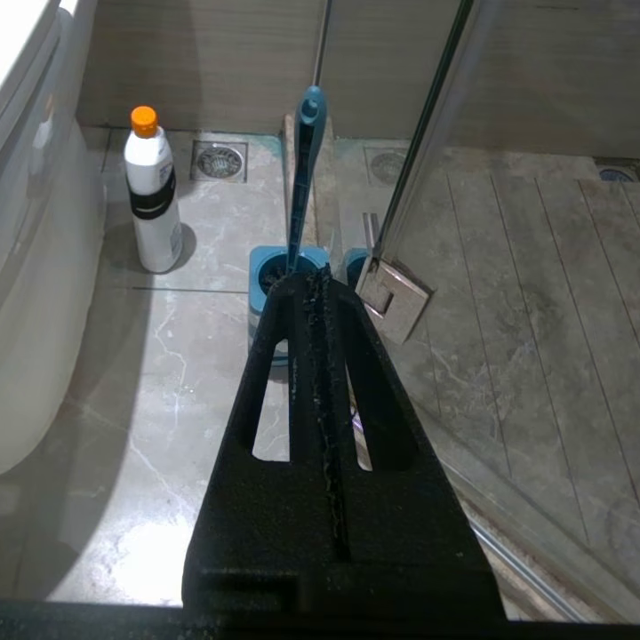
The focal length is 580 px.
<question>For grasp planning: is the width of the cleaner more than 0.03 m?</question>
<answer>Yes.</answer>
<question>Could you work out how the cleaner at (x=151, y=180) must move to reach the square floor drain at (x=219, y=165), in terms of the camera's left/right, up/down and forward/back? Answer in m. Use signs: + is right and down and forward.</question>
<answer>(0.064, -0.083, 0.244)</answer>
